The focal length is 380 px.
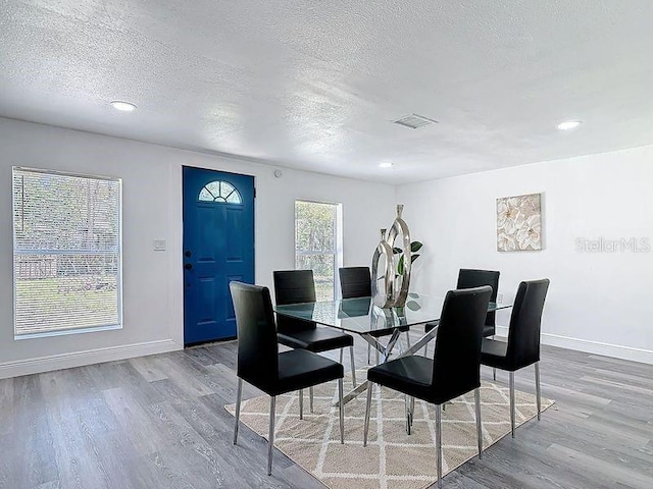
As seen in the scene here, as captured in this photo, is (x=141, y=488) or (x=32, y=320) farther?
(x=32, y=320)

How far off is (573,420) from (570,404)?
0.29 m

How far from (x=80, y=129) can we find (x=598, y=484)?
4.64 m

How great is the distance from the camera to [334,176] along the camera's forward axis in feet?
18.8

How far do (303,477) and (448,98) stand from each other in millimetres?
2568

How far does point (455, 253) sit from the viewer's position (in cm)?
569

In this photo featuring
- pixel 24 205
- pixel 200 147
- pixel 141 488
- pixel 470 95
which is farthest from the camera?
pixel 200 147

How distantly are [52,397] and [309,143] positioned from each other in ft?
10.2

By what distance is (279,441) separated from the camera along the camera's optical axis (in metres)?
2.27

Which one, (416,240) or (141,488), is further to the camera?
(416,240)

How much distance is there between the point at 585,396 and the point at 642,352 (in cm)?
159

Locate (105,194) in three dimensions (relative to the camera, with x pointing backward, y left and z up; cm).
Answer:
(-382, 222, 51)

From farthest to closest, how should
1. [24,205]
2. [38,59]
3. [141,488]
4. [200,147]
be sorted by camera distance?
[200,147] > [24,205] > [38,59] > [141,488]

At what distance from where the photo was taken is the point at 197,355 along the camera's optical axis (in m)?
4.08

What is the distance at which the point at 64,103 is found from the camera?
2.87 metres

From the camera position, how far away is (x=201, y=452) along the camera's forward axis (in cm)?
215

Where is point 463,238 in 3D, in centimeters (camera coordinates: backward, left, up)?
(-558, -202, 8)

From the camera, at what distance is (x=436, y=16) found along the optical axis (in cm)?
175

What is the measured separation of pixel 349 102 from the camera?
279 centimetres

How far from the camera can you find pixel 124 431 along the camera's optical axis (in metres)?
2.40

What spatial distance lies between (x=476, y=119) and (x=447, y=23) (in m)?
1.53

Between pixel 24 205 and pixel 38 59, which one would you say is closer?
pixel 38 59

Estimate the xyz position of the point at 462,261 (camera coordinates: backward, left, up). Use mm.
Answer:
(-5594, -2007, -248)
